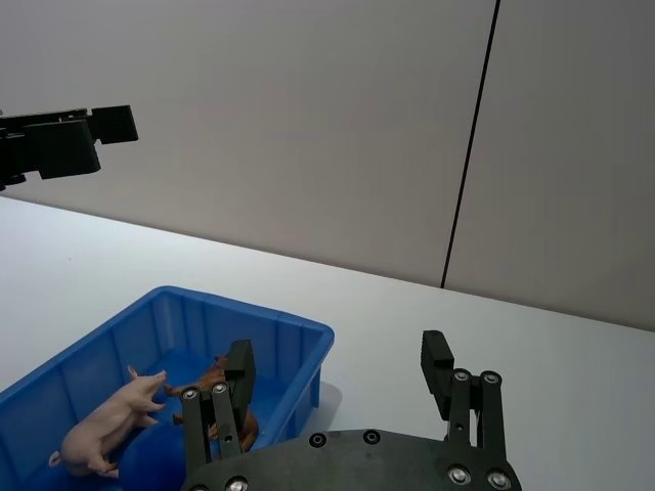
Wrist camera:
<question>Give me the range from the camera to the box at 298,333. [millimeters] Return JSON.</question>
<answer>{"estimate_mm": 343}</answer>
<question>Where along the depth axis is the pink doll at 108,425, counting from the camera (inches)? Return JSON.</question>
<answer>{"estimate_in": 11.2}</answer>
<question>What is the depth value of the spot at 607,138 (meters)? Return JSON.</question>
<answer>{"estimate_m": 0.420}</answer>
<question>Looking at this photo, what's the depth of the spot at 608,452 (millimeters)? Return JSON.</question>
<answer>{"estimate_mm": 321}</answer>
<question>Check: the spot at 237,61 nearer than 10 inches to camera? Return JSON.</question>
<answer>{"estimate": false}</answer>
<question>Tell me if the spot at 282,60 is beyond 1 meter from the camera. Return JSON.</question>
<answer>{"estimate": false}</answer>
